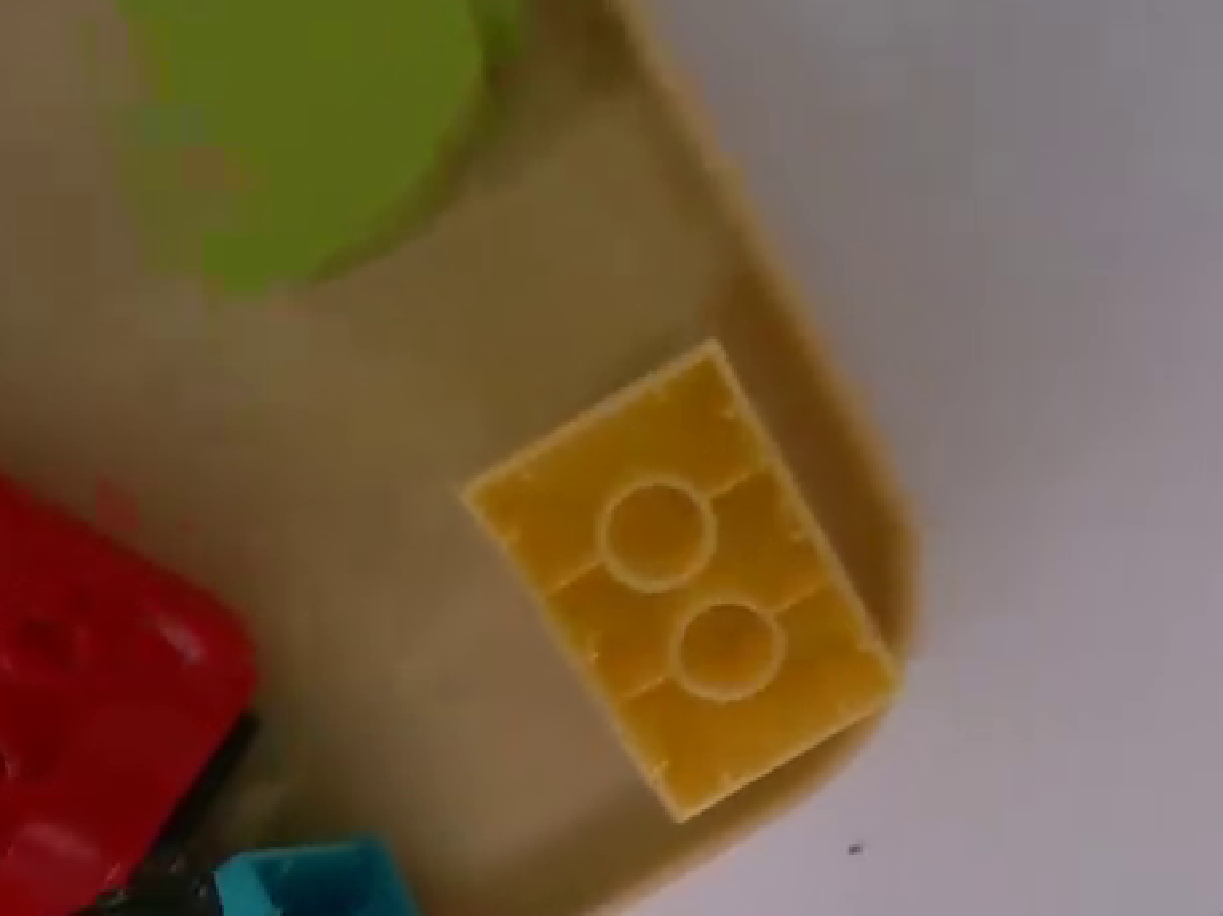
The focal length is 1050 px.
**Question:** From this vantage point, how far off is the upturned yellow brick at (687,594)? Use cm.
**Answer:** Around 12.3 centimeters

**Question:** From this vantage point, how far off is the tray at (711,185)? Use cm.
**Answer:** Around 12.7 centimeters

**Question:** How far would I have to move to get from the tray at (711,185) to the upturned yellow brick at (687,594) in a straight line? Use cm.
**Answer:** Around 5.0 centimeters

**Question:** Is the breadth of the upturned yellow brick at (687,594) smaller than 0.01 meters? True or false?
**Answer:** False

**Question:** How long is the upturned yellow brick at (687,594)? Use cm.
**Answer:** Around 4.8 centimeters

